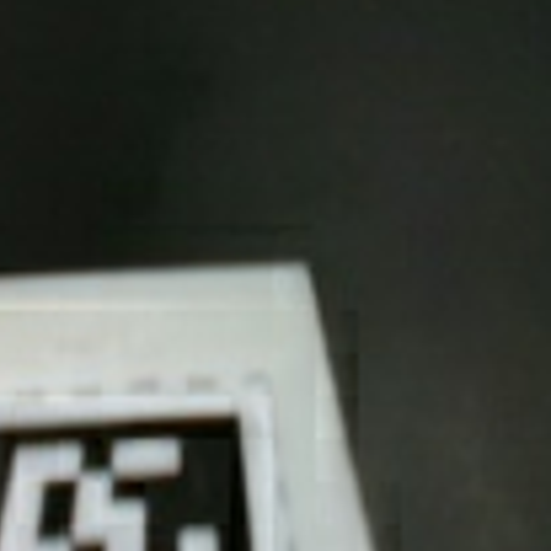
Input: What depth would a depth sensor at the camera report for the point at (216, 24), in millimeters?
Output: About 130 mm
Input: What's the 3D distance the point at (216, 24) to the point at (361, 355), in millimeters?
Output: About 41 mm
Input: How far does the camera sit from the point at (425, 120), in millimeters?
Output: About 137 mm
